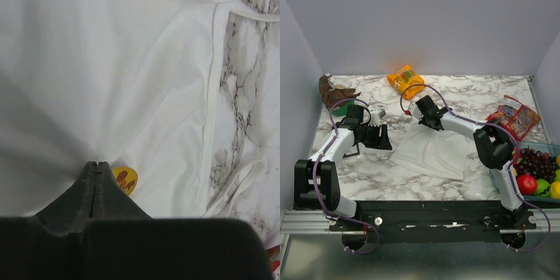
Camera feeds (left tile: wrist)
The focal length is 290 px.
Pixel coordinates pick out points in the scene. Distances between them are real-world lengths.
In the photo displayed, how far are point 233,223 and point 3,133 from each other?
111 millimetres

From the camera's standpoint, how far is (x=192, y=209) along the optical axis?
249 mm

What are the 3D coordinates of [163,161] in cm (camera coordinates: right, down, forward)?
(1.6, 1.4, 19.8)

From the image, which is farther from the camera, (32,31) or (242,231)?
(32,31)

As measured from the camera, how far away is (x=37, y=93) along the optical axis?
0.402ft

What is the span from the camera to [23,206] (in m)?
0.144

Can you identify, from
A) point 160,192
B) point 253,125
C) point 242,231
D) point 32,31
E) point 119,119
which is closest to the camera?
point 242,231

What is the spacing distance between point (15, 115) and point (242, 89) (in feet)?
0.563

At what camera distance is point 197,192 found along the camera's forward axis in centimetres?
24.2

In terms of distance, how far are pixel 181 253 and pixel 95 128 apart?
0.124m

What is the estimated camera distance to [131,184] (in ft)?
0.581

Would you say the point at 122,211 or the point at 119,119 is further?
the point at 119,119

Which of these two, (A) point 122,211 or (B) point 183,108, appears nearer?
(A) point 122,211

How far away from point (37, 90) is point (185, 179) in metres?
0.138

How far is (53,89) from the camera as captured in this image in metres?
0.126

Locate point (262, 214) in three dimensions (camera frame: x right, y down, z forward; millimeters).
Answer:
(153, 94, 379)

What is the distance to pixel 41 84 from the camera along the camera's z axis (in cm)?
12.2

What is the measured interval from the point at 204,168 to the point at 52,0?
0.561ft

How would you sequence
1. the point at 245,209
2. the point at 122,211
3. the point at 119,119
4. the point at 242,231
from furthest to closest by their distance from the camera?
the point at 245,209
the point at 119,119
the point at 122,211
the point at 242,231

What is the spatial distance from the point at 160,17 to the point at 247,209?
26.2cm

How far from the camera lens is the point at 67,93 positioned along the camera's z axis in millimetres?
132

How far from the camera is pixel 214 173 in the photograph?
0.836 ft

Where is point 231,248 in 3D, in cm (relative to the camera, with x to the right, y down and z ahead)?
(1.0, 1.2, 3.3)
